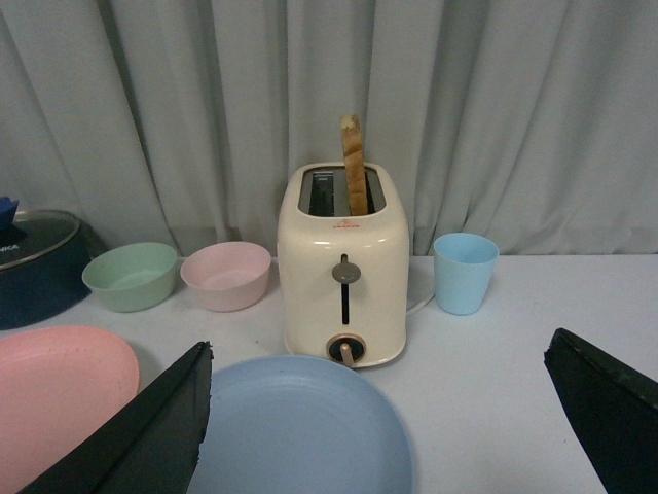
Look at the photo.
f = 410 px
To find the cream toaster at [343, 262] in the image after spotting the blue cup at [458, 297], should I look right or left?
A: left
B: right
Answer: A
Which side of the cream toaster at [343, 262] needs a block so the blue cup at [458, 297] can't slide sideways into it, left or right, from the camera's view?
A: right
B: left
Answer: A
